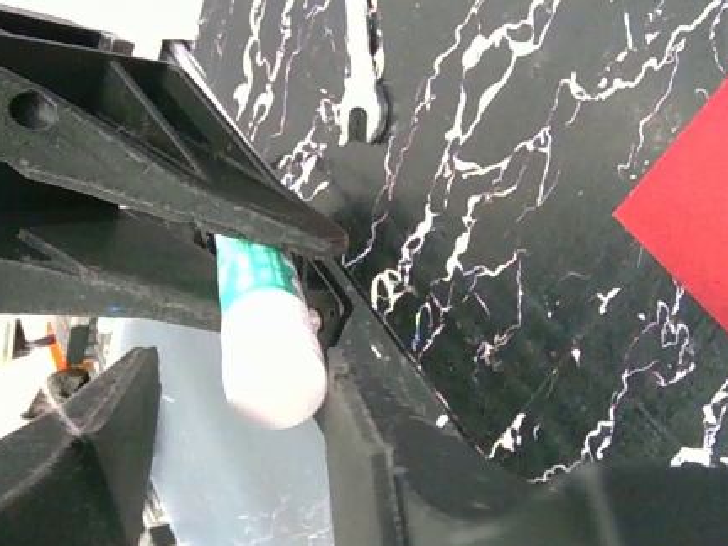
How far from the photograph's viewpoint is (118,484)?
101 millimetres

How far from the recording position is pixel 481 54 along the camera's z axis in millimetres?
429

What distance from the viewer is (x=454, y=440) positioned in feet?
0.324

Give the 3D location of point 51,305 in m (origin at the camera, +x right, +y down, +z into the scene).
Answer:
(-0.076, 0.008, 0.170)

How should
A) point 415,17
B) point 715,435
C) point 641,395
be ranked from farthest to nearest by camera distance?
1. point 415,17
2. point 641,395
3. point 715,435

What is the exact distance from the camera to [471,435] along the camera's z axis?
459 millimetres

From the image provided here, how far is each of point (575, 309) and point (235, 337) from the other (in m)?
0.289

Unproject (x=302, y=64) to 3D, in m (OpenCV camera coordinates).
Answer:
(-0.049, -0.163, 0.572)

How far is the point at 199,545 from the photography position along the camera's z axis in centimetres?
81.8

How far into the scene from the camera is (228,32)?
2.184 feet

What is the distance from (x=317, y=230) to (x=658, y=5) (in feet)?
0.794

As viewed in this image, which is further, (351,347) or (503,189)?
(351,347)

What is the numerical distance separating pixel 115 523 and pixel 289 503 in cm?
57.3

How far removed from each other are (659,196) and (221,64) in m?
0.459

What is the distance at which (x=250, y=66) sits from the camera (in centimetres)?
63.7

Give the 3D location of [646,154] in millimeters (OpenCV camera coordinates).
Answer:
(129, -55, 354)

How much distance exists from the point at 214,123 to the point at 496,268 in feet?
0.857

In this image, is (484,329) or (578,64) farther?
(484,329)

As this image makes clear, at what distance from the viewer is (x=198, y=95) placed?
201 mm

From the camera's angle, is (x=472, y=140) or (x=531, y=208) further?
(x=472, y=140)

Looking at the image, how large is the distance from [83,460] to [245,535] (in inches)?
26.93

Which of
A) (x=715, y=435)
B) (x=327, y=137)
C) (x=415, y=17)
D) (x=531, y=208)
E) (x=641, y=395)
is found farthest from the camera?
(x=327, y=137)

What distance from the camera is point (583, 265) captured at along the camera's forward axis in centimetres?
38.6
